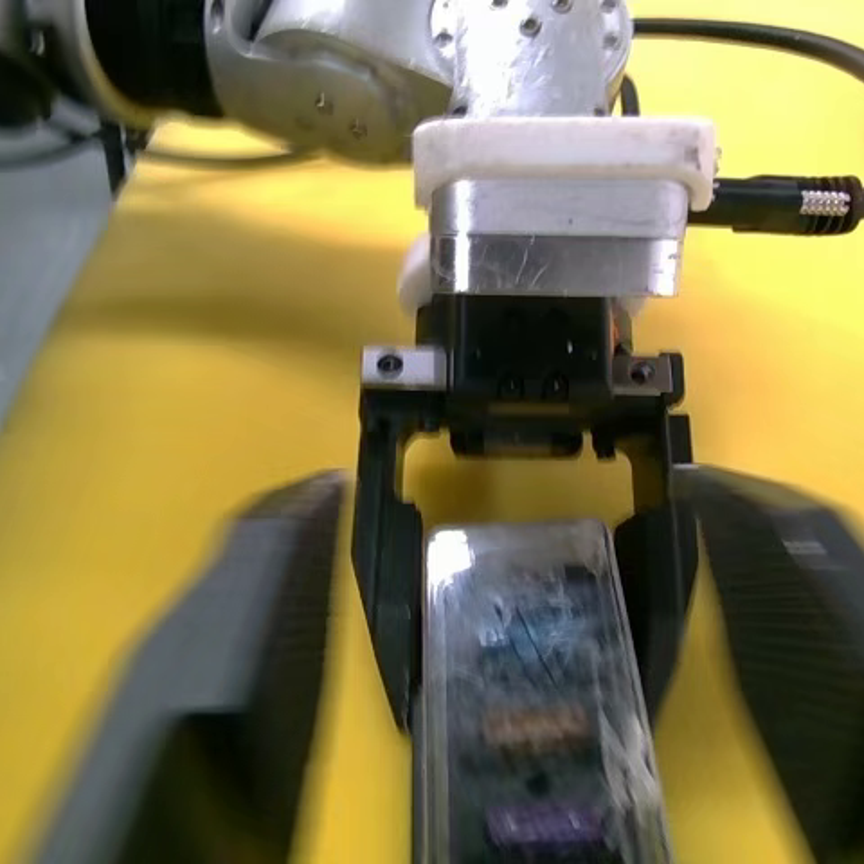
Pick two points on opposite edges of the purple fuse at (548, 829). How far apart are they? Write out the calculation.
Physical size ≈ 1.8 cm
Edge pixels: (488, 829), (603, 829)
Size in the image = 603 - 488 = 115 px
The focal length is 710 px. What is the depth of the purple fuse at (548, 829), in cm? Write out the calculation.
Depth = focal length · physical size / size in the image = 710 · 1.8 / 115 = 11.1 cm
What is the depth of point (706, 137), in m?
0.114
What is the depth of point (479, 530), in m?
0.141
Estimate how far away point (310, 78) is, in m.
0.200
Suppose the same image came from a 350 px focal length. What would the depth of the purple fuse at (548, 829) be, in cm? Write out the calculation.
Depth = focal length · physical size / size in the image = 350 · 1.8 / 115 = 5.5 cm
